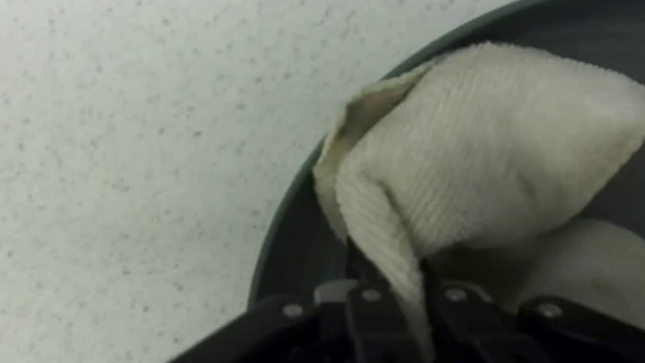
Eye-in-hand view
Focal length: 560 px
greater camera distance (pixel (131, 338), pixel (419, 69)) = pixel (131, 338)
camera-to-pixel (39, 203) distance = 21.0 cm
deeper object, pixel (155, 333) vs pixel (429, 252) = pixel (155, 333)
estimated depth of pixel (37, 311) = 22.0 cm
